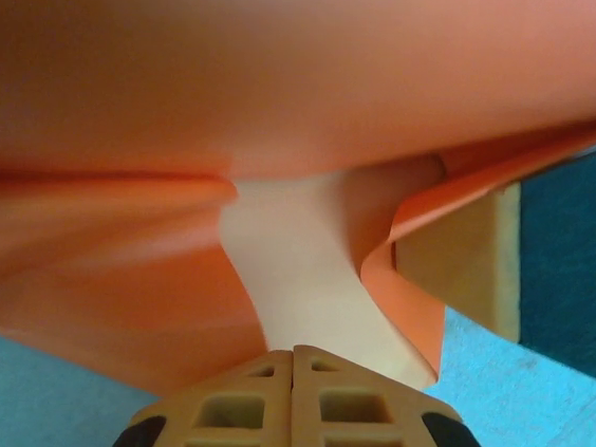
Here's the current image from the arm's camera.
Say how far the gift box at column 470, row 255 is from the spot at column 409, row 408. (Unit: inches) Leave out the unit.
1.8

From where this photo was taken, how far away is the gift box at column 470, row 255 (inches)? Leave out the unit.
3.9

depth from camera for the spot at column 179, row 200
(Unit: inches) Leave out the unit.
3.6

What's the depth to the spot at column 371, row 351 (inches)? Leave out the unit.
4.6

Seen from the camera, which is farther off, the spot at column 439, row 354 or the spot at column 360, row 372?
spot at column 439, row 354

Is it the spot at column 404, row 277 or the spot at column 378, row 427 that's farther from the camera?
spot at column 404, row 277

